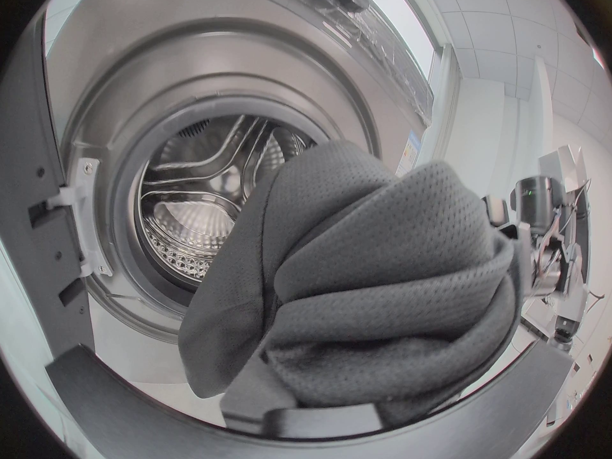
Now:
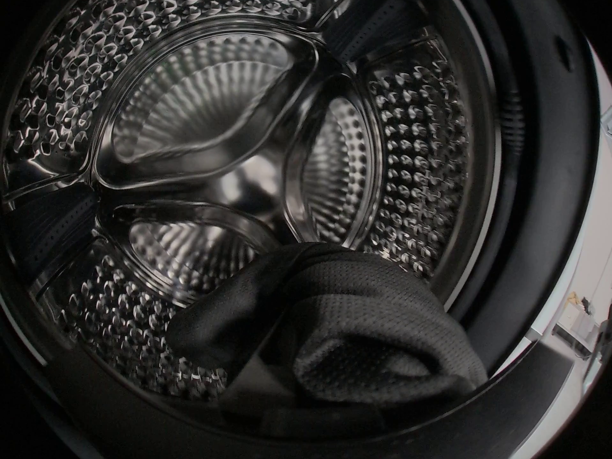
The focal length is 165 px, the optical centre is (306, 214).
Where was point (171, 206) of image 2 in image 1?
[182, 193]
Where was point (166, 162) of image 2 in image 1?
[180, 171]
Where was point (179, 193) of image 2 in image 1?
[188, 186]
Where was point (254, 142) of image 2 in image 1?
[227, 161]
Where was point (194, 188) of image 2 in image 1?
[196, 184]
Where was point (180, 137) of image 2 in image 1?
[188, 157]
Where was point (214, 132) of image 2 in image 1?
[206, 156]
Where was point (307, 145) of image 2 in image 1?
[256, 160]
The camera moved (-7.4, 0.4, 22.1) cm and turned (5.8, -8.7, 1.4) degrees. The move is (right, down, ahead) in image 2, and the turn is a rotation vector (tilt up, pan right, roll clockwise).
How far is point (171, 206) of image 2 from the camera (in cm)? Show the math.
In image 1: (182, 193)
Lens distortion: too large to triangulate
Depth by eye: about 18.7 cm
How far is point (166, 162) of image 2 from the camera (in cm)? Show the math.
In image 1: (180, 171)
Lens distortion: too large to triangulate
Depth by eye: about 16.7 cm
